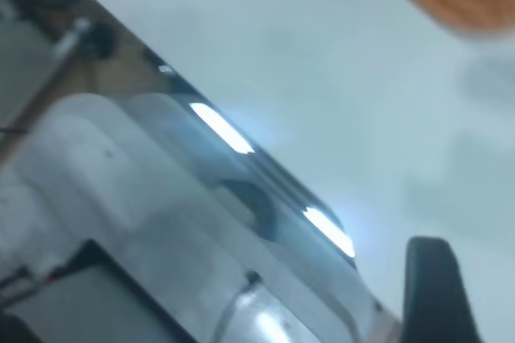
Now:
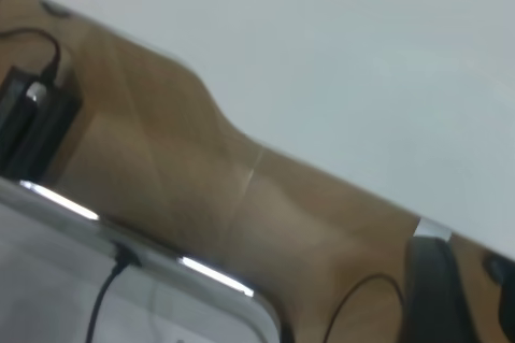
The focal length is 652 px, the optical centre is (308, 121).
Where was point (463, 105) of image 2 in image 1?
out of view
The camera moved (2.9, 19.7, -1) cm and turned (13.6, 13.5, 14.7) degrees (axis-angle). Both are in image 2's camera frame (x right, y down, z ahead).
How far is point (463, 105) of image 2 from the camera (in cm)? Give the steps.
In image 1: out of view, so can't triangulate
Depth by eye ≈ 38.5 cm
